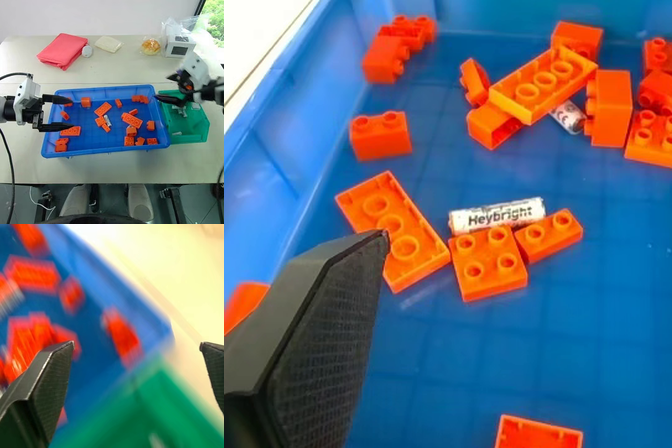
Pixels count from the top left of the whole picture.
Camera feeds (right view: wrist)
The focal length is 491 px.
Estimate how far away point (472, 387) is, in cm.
19.4
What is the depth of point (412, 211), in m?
0.232
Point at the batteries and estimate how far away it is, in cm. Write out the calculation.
Pixel: (498, 214)
Endpoints: (450, 222), (544, 207)
Size in pixels = √((544 − 450)² + (222 − 207)²) = 95 px
True size ≈ 4.5 cm
Depth = focal length × true size ÷ size in pixels = 491 × 4.5 ÷ 95 = 23.3 cm
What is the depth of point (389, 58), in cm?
30.0
